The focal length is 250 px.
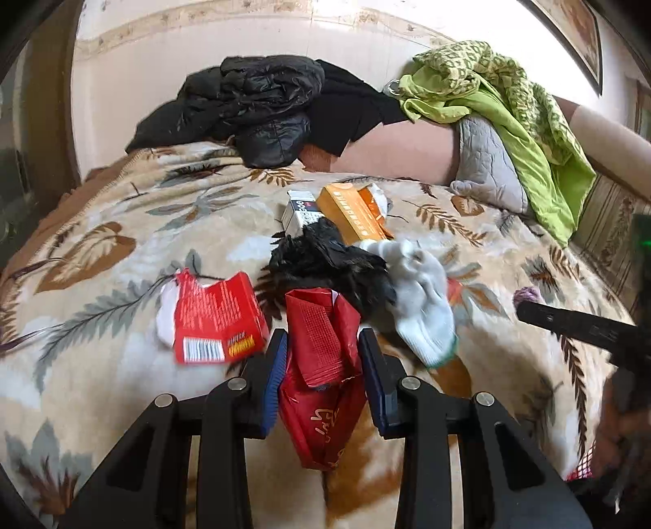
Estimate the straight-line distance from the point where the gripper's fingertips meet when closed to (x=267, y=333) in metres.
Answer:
0.072

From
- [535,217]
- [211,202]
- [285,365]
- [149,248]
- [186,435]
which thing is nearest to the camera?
[186,435]

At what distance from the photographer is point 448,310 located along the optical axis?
0.203 meters

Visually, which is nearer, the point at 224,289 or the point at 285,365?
the point at 285,365

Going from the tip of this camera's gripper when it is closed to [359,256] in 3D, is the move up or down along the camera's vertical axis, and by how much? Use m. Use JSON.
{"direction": "up", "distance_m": 0.045}

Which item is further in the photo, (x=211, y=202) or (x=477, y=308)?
(x=211, y=202)

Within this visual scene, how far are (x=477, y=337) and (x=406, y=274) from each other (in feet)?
0.380

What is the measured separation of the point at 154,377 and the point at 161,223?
0.785ft

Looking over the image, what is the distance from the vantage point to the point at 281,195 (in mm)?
401

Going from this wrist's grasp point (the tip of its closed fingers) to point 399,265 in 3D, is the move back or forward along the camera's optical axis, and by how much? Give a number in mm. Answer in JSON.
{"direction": "forward", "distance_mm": 57}

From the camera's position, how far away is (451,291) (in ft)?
0.778

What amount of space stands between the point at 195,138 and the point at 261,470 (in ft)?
2.067

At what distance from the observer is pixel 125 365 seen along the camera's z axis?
13.1 cm

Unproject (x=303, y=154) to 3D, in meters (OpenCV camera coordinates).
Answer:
(-0.052, -0.292, 0.578)

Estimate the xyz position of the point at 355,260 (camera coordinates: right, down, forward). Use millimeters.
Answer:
(23, -8, 184)

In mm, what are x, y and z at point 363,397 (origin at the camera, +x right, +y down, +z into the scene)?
(17, 56, 100)

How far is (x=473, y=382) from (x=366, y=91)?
74.9cm

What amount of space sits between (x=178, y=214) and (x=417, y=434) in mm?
380

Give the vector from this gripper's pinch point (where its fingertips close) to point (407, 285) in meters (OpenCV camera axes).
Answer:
(0.064, -0.023, 0.055)

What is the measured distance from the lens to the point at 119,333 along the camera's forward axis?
15.7 centimetres

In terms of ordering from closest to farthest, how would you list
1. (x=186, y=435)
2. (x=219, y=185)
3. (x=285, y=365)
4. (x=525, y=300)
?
(x=186, y=435)
(x=285, y=365)
(x=525, y=300)
(x=219, y=185)

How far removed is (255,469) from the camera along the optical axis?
0.108 metres

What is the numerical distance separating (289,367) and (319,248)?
0.095 metres

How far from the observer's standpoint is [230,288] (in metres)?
0.204

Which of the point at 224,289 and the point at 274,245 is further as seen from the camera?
the point at 274,245

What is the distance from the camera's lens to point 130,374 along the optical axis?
0.129 meters

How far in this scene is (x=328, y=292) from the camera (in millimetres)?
119
